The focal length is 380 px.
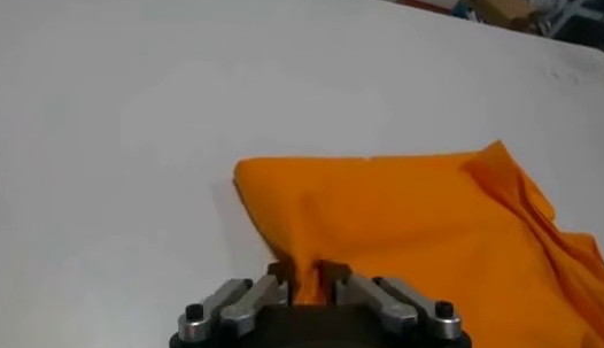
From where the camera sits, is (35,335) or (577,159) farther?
(577,159)

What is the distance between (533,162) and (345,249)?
0.288m

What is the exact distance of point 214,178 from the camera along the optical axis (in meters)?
0.255

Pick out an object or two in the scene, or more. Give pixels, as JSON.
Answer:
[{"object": "orange cloth", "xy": [307, 276]}]

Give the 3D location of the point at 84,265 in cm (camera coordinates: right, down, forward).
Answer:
(-11.2, 4.7, 18.8)

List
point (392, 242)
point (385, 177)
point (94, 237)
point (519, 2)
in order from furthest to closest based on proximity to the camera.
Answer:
point (519, 2) → point (385, 177) → point (392, 242) → point (94, 237)

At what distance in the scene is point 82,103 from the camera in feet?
0.842

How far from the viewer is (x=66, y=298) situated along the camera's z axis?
17.5 cm

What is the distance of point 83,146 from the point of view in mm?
234

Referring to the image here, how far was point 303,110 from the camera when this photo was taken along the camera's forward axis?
0.341 metres

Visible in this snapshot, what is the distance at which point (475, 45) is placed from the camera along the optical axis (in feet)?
2.025

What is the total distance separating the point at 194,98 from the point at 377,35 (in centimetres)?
30.6

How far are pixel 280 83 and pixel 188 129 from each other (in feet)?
0.375

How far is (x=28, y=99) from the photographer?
243mm

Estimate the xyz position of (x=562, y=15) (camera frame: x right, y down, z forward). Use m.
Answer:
(1.542, -0.939, 2.292)

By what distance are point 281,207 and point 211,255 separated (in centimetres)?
6.1

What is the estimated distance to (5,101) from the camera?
236 millimetres

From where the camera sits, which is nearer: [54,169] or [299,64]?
[54,169]
